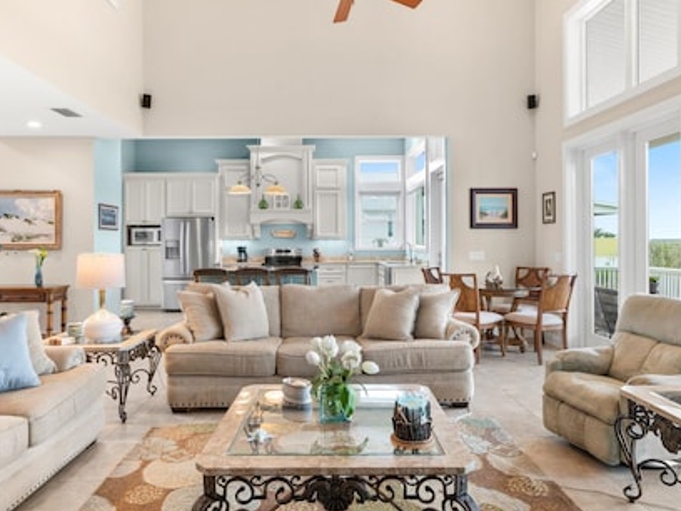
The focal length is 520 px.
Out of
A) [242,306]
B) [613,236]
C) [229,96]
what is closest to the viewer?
[242,306]

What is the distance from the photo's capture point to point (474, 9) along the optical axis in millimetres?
6352

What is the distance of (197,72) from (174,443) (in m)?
4.69

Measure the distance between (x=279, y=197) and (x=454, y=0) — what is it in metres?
4.11

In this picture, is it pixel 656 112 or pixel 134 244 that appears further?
pixel 134 244

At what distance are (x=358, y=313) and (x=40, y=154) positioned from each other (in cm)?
453

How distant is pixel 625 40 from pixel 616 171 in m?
1.18

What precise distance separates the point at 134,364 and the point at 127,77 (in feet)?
10.6

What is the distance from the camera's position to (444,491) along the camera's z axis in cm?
193

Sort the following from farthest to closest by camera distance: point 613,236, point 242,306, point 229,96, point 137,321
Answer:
point 137,321, point 229,96, point 613,236, point 242,306

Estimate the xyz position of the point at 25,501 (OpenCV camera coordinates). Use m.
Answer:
(-1.51, 1.18, 2.47)

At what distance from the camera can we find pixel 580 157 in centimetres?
571

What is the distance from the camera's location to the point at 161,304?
8777mm

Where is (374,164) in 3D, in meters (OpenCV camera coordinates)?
(0.59, -1.60, 9.06)

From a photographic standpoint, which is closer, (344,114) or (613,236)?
(613,236)

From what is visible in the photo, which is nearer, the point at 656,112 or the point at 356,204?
the point at 656,112

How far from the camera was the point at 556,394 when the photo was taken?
3151 mm

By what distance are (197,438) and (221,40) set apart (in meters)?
4.88

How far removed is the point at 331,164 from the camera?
8.92 m

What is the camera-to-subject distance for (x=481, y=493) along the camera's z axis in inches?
100

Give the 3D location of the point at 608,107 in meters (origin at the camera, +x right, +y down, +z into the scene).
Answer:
(2.49, -1.38, 4.86)

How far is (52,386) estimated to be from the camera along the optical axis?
271cm

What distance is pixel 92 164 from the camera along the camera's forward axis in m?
6.22
